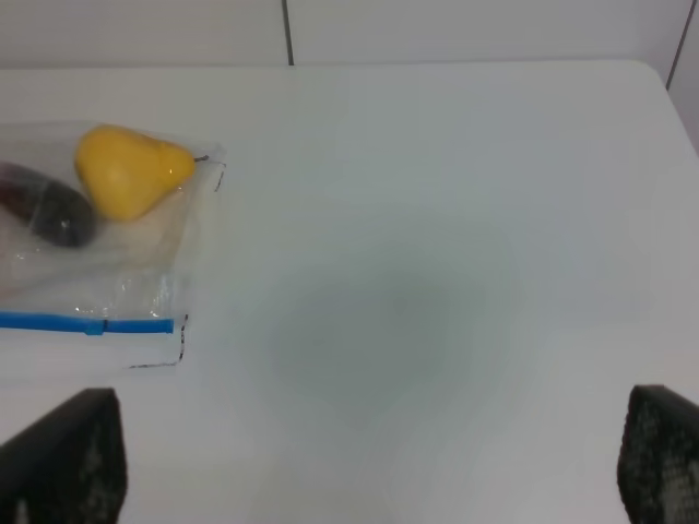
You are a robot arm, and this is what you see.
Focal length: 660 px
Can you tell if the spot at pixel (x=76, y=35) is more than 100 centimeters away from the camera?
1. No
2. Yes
1
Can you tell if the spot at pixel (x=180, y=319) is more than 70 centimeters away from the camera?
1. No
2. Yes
1
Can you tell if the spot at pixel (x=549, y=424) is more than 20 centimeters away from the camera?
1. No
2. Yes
2
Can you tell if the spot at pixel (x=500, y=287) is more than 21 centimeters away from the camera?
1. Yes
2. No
1
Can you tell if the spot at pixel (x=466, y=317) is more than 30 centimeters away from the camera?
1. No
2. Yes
2
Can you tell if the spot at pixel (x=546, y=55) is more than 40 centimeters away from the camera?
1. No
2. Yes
2
